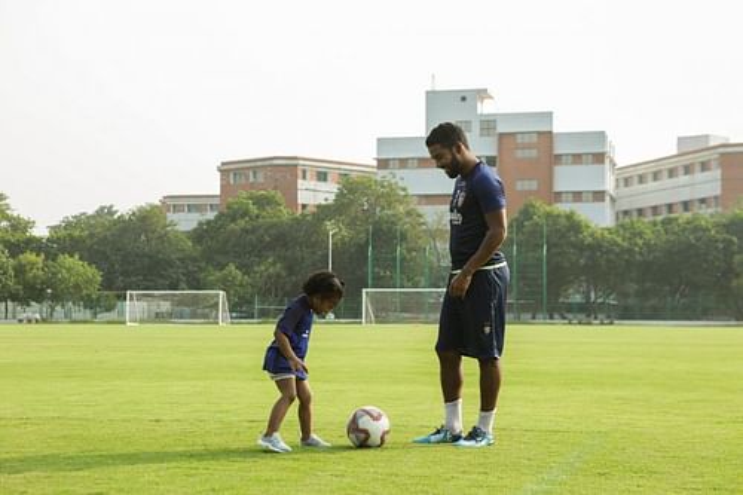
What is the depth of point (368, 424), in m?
7.770
